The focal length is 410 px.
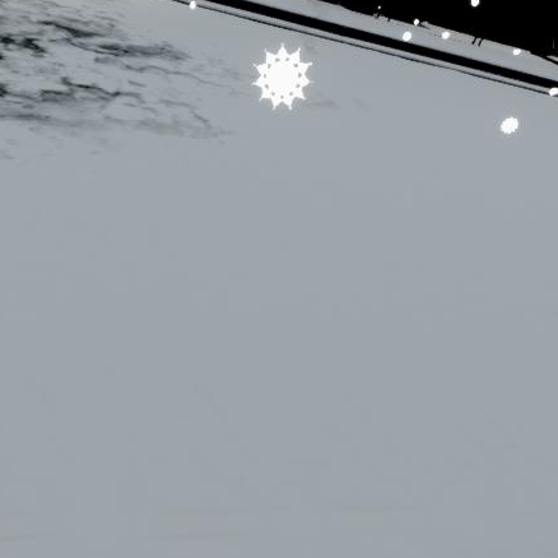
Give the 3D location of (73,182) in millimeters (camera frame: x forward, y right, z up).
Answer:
(2442, -1295, 605)

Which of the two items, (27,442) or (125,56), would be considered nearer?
(27,442)

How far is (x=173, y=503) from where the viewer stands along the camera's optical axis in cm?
131

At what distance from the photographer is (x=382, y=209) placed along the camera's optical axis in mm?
3356

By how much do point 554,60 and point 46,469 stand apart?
2043 cm

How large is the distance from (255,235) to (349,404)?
1.22 metres

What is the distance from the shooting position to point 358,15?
1109 cm

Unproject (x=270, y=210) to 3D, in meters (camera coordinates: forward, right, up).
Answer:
(2.88, -0.07, 0.48)

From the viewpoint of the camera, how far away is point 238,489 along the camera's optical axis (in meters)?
1.40

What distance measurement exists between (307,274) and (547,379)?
1.40 m

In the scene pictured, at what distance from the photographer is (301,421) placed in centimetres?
169

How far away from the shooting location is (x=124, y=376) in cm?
158

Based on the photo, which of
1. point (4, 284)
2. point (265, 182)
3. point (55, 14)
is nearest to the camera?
point (4, 284)

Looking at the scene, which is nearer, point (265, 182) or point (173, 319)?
point (173, 319)

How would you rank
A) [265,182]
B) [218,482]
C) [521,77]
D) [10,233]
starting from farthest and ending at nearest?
[521,77]
[265,182]
[10,233]
[218,482]

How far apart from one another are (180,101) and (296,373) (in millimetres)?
3182

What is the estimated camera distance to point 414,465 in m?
1.69

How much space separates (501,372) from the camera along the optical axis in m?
2.27

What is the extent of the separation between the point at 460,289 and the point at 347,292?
34.5 inches

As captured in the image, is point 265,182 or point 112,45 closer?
point 265,182

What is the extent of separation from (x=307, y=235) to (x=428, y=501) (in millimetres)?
1658

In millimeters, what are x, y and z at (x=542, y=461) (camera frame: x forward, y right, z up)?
(1902, 1137, -799)

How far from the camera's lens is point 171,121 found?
3542 millimetres
